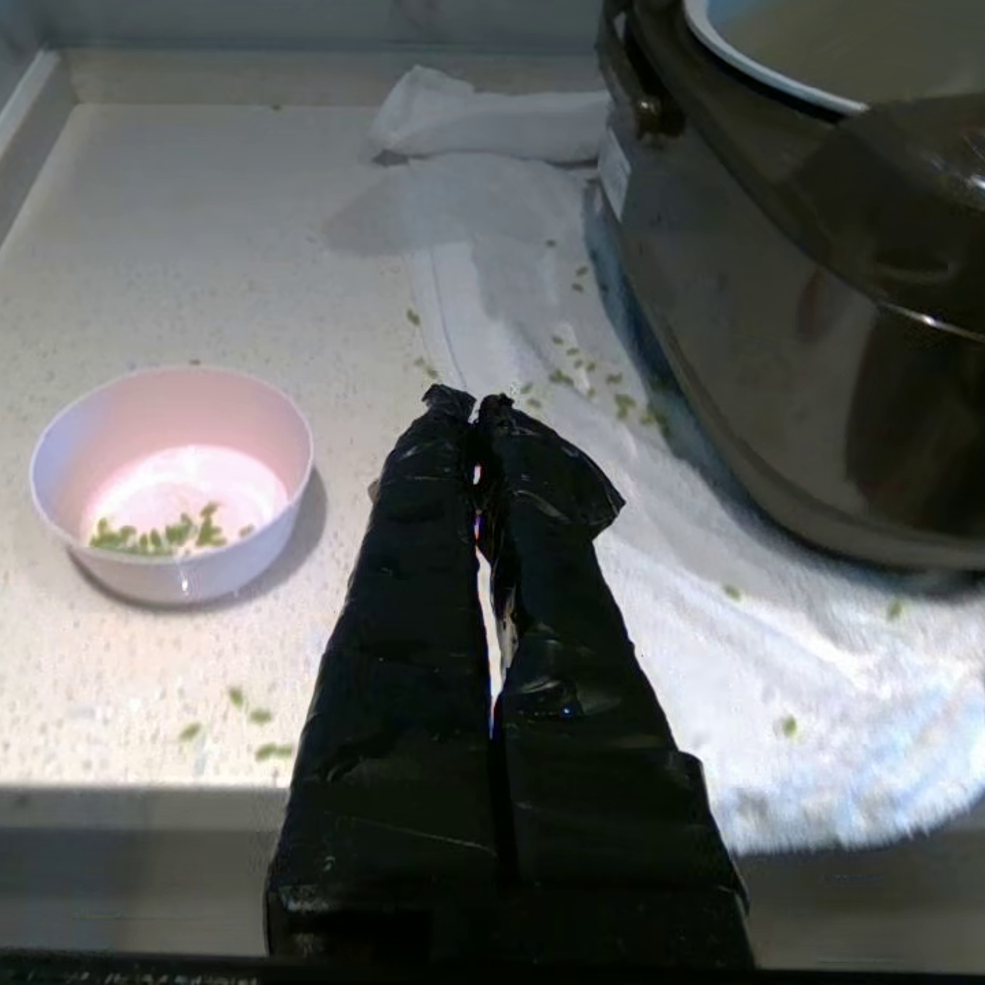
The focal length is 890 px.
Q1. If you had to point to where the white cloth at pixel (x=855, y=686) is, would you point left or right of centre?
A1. right

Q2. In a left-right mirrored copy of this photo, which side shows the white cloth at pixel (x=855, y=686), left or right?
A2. left

